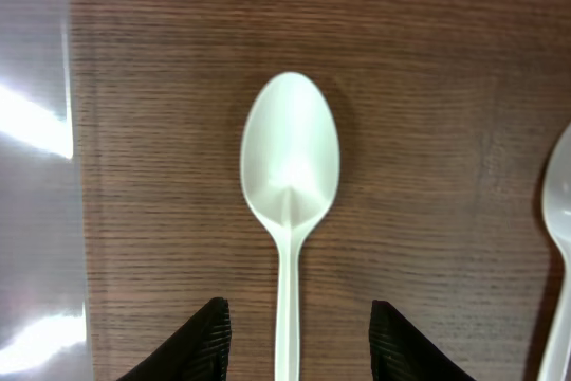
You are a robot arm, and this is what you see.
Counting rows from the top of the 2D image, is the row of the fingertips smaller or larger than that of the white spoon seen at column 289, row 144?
The row number is larger for the fingertips.

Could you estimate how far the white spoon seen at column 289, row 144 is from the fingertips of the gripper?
The gap is 2.4 inches.

